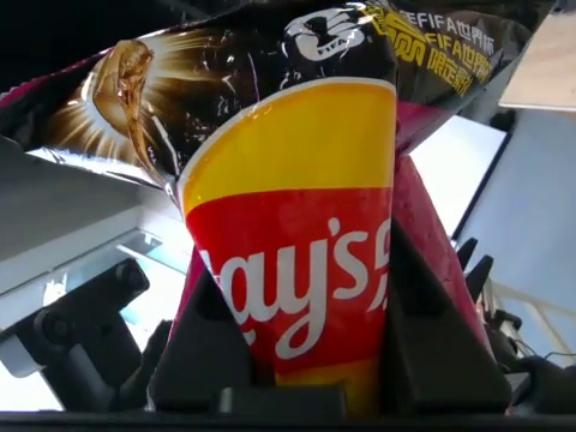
How much distance separates the camera from point 119,376, in cm? Answer: 22.1
From where this photo was taken, how far away is point 124,359, in cm? Answer: 22.7
what's the real distance point 124,359 to point 553,55
[cm] Answer: 110.8
Give me the range from the camera to point 115,373. [cm] Answer: 21.9
Which of point 553,55 and point 96,393 is the camera farther from? Answer: point 553,55
